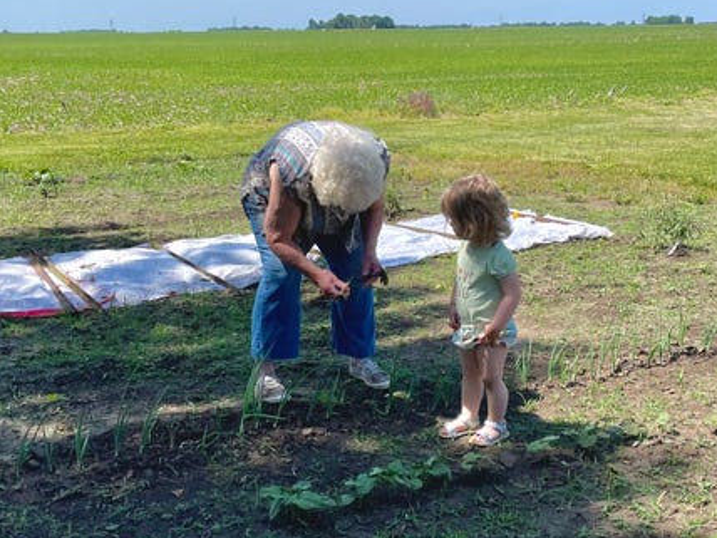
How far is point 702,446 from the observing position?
13.1ft

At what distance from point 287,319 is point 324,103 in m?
22.4

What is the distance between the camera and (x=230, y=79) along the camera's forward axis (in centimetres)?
3939

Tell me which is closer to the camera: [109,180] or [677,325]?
[677,325]

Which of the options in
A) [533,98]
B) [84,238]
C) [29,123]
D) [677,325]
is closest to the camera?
[677,325]

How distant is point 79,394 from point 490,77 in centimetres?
3419

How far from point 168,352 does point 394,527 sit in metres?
2.28

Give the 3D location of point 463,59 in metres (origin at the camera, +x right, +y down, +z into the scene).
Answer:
(5.81, -11.63, 54.99)

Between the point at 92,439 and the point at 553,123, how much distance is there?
15.9 m

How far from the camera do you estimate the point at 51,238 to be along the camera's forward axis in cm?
808

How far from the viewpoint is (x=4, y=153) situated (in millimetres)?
13993

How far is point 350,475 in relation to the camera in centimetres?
372

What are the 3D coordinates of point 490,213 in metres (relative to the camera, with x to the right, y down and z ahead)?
(0.50, -0.21, 3.75)

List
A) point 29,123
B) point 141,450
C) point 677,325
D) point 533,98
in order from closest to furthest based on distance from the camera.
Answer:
point 141,450 < point 677,325 < point 29,123 < point 533,98

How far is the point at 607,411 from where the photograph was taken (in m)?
4.41

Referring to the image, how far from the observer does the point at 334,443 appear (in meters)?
4.02

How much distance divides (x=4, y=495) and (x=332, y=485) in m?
1.19

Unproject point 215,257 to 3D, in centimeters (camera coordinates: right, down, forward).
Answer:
(-105, -9, 719)

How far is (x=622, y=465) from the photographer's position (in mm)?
3839

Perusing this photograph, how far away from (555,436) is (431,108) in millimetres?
16842

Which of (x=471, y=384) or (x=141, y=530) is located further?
(x=471, y=384)

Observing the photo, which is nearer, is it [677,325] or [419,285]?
[677,325]

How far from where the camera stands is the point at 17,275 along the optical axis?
6507mm
